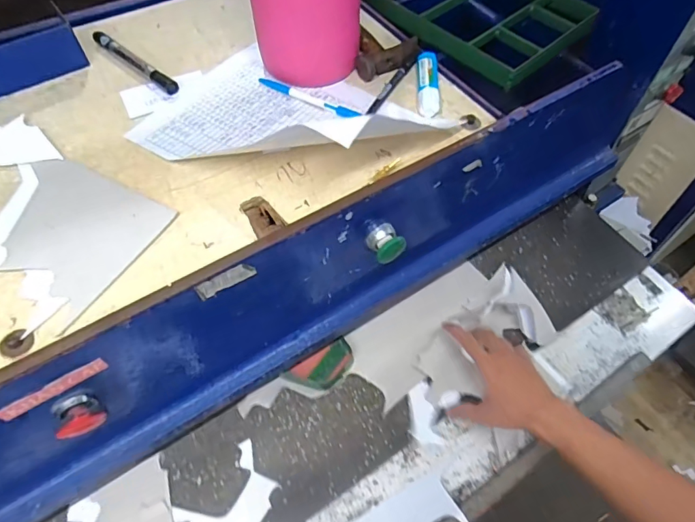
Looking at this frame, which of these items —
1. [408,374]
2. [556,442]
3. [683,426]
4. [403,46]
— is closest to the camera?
[556,442]

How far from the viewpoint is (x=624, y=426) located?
1640mm

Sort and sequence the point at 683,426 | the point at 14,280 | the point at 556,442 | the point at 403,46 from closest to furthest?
the point at 14,280, the point at 556,442, the point at 403,46, the point at 683,426

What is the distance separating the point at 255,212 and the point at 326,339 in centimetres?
20.9

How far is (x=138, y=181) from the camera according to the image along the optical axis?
1.533ft

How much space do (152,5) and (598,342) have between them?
2.655 feet

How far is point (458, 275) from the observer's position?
0.741 meters

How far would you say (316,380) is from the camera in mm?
624

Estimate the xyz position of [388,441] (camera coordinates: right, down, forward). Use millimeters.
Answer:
(54, 235, 608)

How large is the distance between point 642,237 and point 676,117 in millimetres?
378

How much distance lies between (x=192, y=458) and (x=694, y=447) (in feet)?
5.873

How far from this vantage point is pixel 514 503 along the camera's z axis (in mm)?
1312

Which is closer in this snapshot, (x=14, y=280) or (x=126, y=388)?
(x=14, y=280)

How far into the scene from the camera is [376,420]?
2.035ft

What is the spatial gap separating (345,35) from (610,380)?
60.1 cm

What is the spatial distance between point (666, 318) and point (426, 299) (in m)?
0.397

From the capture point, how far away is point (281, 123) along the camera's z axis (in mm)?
520

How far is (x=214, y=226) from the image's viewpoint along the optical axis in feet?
1.450

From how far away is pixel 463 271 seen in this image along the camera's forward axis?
0.747 meters

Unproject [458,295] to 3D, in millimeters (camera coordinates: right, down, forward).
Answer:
(175, 54, 721)

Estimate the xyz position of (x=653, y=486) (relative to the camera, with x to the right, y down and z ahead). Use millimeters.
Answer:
(290, 213, 426)

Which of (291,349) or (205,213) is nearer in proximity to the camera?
(205,213)
